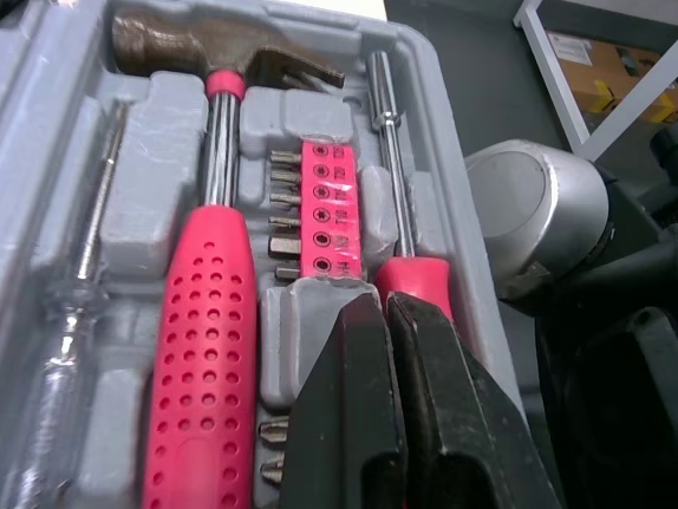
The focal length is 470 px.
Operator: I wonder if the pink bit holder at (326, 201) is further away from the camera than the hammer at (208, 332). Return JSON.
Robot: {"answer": true}
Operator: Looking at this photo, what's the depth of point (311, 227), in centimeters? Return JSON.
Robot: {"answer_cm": 12.1}
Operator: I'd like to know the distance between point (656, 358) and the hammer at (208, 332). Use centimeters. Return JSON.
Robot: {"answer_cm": 16.0}
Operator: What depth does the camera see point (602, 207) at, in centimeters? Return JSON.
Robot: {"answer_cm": 24.3}
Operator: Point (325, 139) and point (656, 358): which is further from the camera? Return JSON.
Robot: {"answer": "point (656, 358)"}
